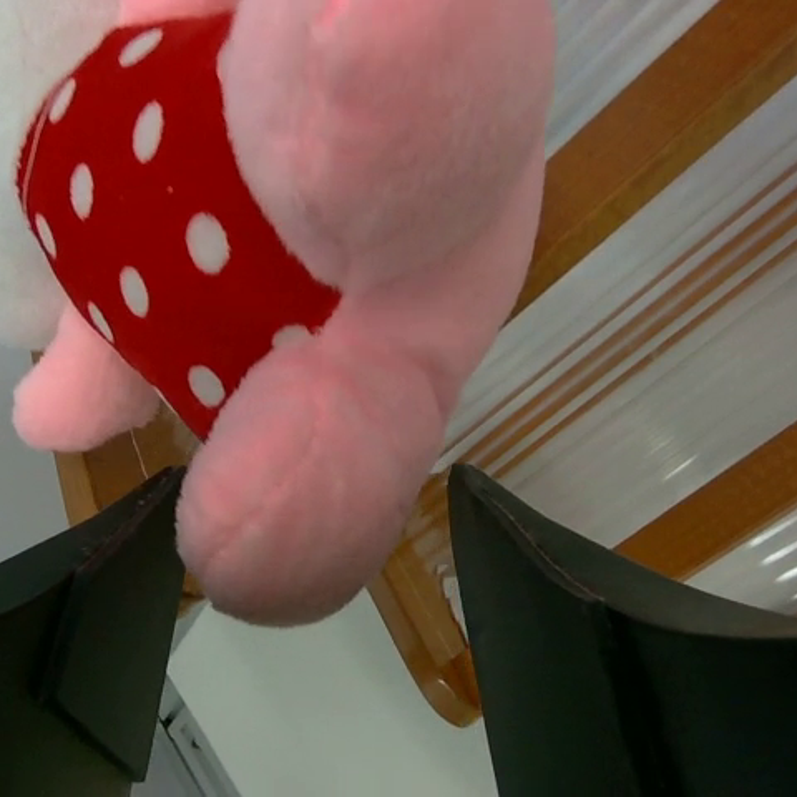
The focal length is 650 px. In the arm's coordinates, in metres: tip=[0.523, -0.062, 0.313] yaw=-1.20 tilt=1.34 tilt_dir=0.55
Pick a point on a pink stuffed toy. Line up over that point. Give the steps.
Pink stuffed toy: at (329, 298)
Going straight down, the gripper lands at: (638, 598)
Offset right in the picture ≈ 0.046 m (measured in the arm's xy plane; from this camera angle, the point appears left of the landing spot)
Offset up in the picture ≈ 0.005 m
Picture right, in the arm's axes = (cos(yaw), sin(yaw)) = (cos(-1.20), sin(-1.20)) = (0.362, -0.932)
Picture up, in the arm's axes = (-sin(yaw), cos(yaw)) = (0.932, 0.362)
Move = offset right · picture right + offset up · picture up = 0.046 · (0.362, -0.932) + 0.005 · (0.932, 0.362) = (0.021, -0.041) m
Target = tip + move = (0.523, -0.062) + (0.021, -0.041) = (0.544, -0.103) m
Length of the move = √(0.021² + (-0.041)²) = 0.046 m
Already lined up (within 0.02 m)? 0.046 ≥ 0.02, so no
